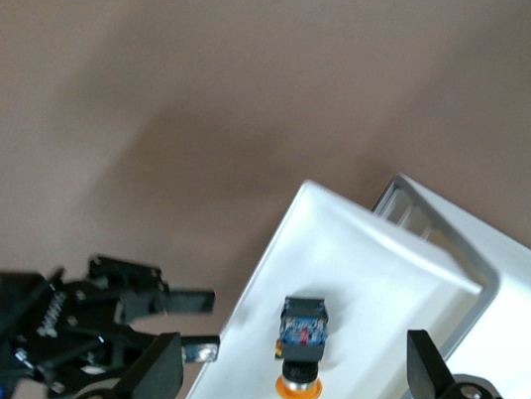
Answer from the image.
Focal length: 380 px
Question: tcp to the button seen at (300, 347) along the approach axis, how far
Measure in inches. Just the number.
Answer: 4.8

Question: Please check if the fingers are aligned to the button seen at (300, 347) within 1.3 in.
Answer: No

